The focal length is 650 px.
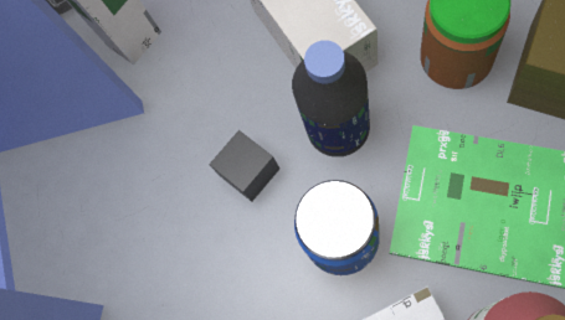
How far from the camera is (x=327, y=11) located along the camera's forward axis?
58.4cm

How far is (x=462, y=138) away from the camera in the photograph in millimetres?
602

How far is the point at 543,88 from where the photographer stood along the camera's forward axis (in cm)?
56.1

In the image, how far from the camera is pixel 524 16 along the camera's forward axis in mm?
638

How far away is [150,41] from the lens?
68.7cm

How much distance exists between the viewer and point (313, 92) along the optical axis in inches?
20.08

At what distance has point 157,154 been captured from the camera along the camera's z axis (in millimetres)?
655

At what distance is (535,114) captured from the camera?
60.9 centimetres

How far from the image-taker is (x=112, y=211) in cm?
64.5
